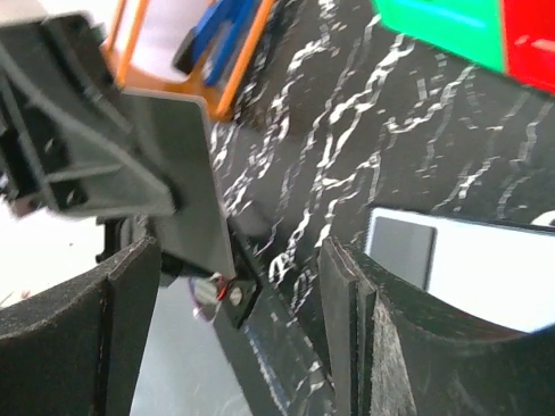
### What distance is the spot at (80, 374) from the camera at?
about 3.0 inches

### Estimate the camera's range to the spot at (417, 331).
about 2.7 inches

### Okay, the spot at (226, 21) versus the spot at (142, 350): which one's closer to the camera?
the spot at (142, 350)

### I need to know: is the spot at (179, 121) nearer the camera than the spot at (503, 148) is?
yes

### Is the separation between the spot at (172, 5) and the camera under 17 inches?
no

